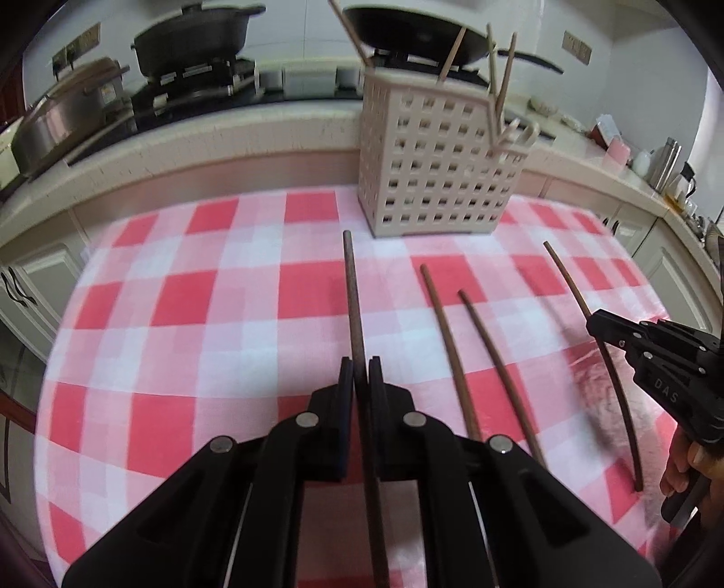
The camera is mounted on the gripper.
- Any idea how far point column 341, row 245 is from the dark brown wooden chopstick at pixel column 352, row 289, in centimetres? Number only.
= 9.5
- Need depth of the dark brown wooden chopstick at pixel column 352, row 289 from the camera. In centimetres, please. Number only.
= 16.5
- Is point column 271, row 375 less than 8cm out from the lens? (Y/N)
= N
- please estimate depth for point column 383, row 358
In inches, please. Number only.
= 7.2
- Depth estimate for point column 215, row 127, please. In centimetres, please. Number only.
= 21.0
